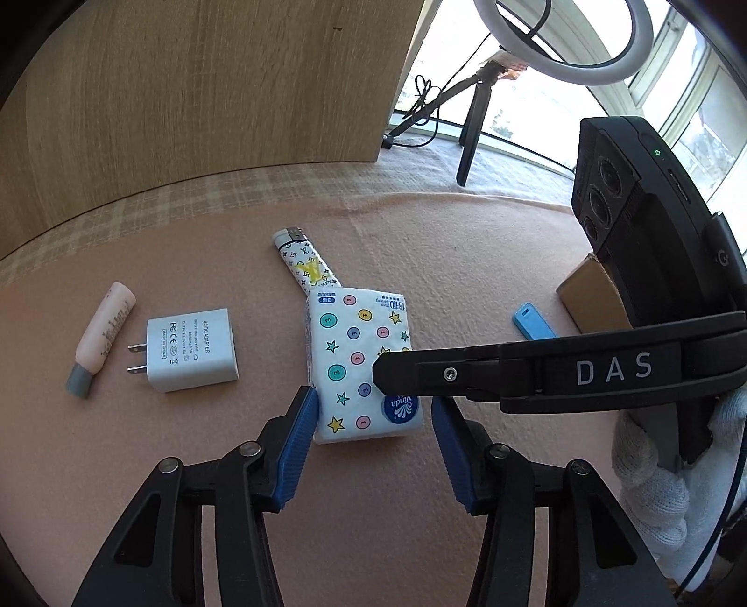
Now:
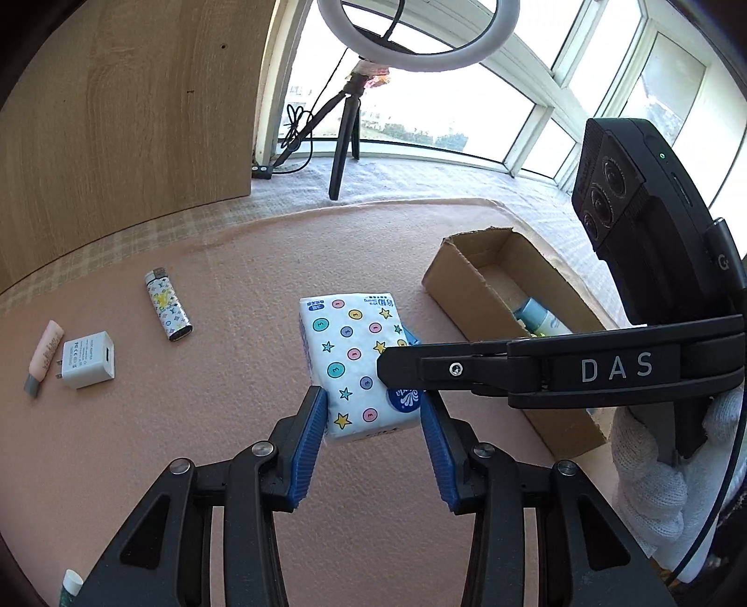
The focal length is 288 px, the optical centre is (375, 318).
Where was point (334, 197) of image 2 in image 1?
[462, 183]
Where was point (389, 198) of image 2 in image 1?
[506, 194]
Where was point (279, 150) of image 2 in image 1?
[395, 120]
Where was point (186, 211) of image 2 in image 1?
[304, 166]
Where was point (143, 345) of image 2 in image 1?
[283, 332]
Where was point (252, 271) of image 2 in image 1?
[411, 251]
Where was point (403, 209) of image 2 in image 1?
[520, 209]
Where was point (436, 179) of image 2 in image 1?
[531, 181]
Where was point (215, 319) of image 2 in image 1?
hidden
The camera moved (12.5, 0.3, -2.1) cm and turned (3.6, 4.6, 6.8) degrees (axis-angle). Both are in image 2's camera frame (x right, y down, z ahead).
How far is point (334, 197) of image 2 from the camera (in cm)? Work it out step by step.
In image 1: (462, 183)
Lens distortion: too large to triangulate
Depth by eye ≈ 38.2 cm
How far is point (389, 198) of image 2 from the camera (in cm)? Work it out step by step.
In image 1: (506, 194)
Lens distortion: too large to triangulate
Depth by eye ≈ 43.0 cm
